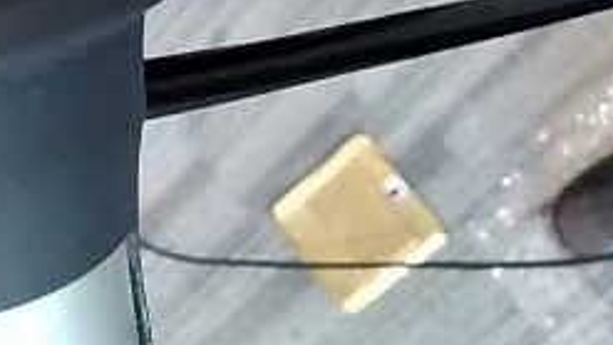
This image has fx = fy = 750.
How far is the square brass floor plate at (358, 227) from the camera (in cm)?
65.7
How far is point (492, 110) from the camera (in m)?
0.627
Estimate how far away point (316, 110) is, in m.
0.688
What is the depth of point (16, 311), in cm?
6.5
